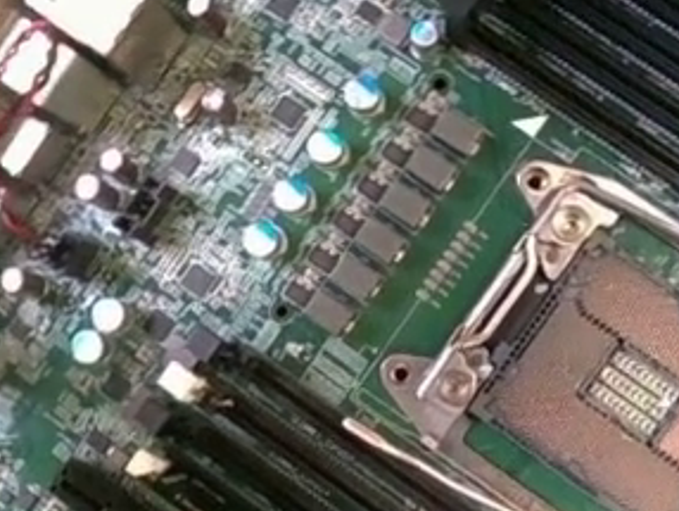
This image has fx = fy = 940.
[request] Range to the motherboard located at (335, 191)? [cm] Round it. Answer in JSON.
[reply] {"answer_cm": 23}
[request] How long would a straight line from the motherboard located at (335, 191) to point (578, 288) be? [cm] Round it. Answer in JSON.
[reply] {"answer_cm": 6}
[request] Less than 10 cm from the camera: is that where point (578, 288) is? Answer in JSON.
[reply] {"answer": false}
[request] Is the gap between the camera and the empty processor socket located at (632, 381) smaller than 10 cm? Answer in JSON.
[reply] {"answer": false}
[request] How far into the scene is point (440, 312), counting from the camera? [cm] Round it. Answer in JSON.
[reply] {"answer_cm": 22}
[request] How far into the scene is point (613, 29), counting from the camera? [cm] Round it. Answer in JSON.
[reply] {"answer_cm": 22}
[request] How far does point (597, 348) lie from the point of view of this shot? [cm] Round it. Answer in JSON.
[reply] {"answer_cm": 21}
